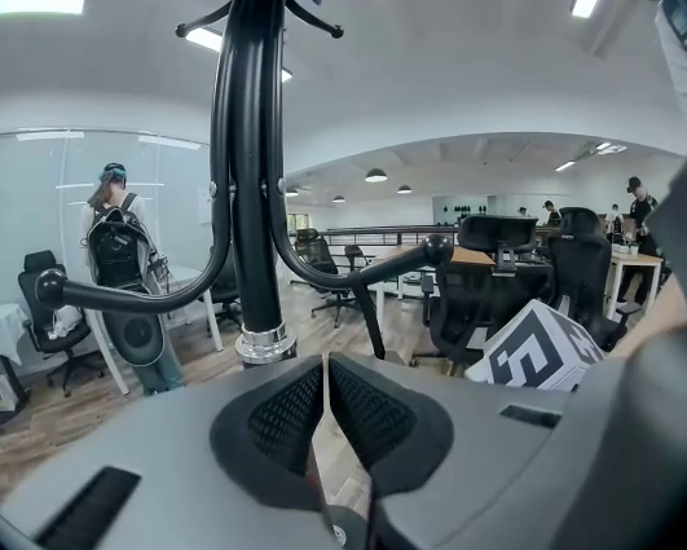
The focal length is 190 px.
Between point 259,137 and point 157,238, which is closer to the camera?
point 259,137

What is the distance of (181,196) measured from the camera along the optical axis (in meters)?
1.868

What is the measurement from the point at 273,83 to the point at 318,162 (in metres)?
3.273

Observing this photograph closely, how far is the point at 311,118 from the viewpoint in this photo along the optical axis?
2.591m

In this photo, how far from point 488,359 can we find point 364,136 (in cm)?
305.6

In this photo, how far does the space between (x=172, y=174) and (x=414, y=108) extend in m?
3.206

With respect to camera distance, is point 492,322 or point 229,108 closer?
point 229,108

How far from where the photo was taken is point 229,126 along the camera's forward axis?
102 mm

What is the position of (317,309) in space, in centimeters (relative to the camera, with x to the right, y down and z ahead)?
(-32.0, 44.2, 242.5)

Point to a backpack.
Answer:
(117, 249)

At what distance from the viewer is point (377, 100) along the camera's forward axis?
2.054 meters

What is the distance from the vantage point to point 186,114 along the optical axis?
5.365ft

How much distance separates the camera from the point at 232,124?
0.102 m

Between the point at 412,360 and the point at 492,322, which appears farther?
the point at 412,360

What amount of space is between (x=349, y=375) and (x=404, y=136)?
9.493ft

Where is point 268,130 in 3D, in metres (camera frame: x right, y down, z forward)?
(-0.054, -0.106, 0.114)

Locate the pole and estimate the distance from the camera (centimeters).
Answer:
[254, 184], 12.0 centimeters

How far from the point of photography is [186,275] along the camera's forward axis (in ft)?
4.776

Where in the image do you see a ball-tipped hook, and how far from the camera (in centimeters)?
(440, 251), 11.6 centimeters

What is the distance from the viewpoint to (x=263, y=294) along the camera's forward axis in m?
0.141
